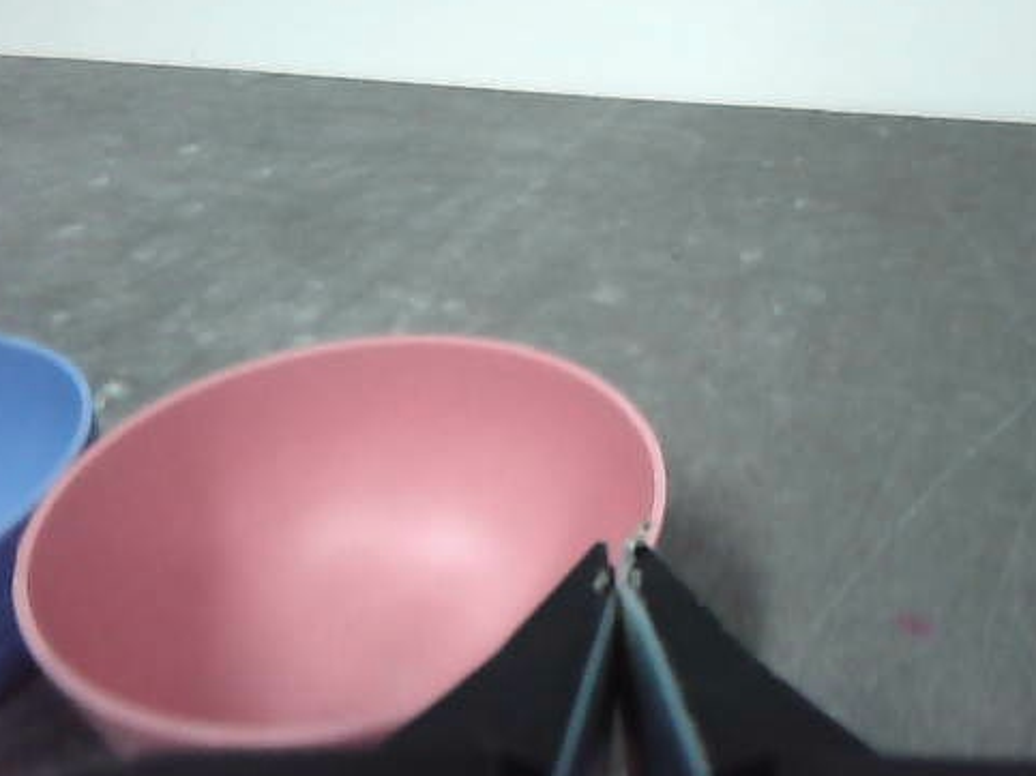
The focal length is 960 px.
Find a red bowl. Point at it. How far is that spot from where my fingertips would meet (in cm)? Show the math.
Where the fingertips would meet: pixel (619, 567), depth ≈ 13.4 cm
Red bowl: pixel (324, 534), depth ≈ 28.8 cm
Ahead = object depth - fingertip depth = 28.8 - 13.4 = 15.4 cm
Right of the fingertips ≈ -8.8 cm
Down from the fingertips ≈ 2.0 cm
Straight-line distance = √(ahead² + right² + down²) = √(15.4² + (-8.8)² + 2.0²) = 17.8 cm
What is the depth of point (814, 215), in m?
0.565
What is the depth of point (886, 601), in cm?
30.1
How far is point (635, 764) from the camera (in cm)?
11.2
